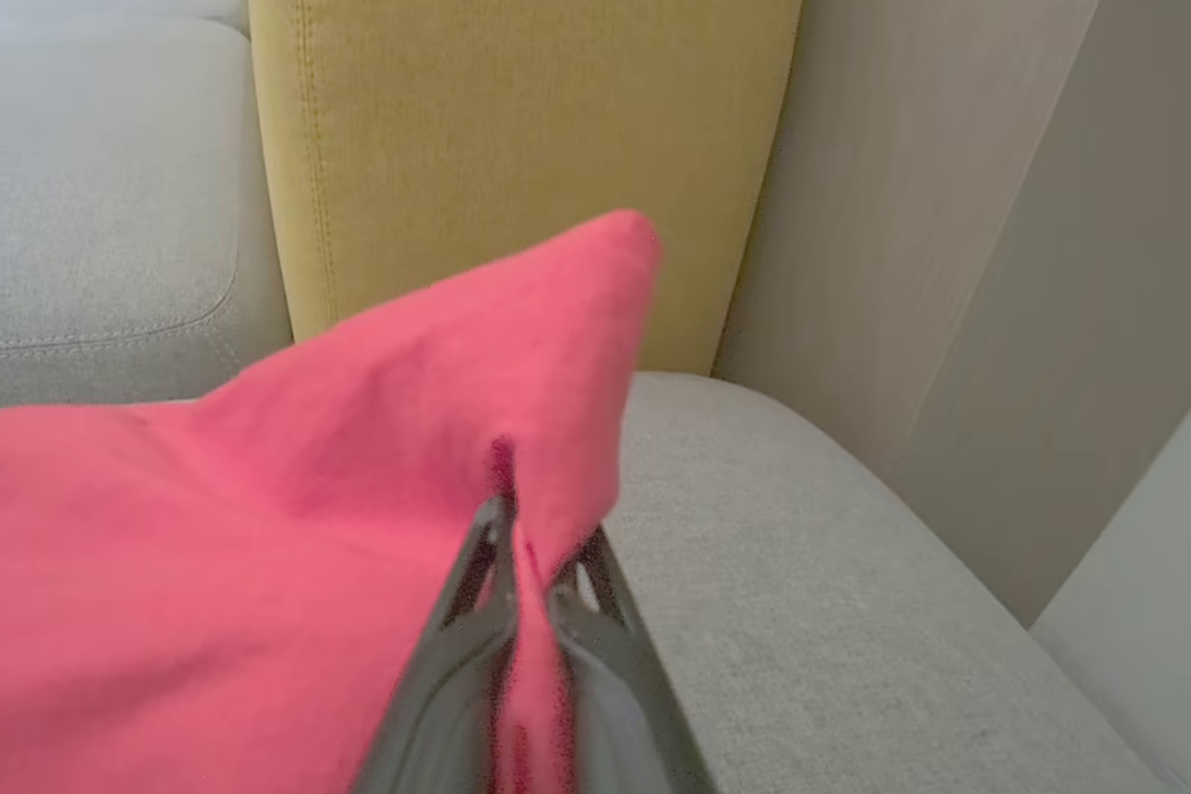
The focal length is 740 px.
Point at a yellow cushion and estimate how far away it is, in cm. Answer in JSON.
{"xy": [522, 17], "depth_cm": 37.3}
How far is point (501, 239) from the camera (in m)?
0.445
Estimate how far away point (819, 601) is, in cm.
27.8
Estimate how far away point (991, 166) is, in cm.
34.1
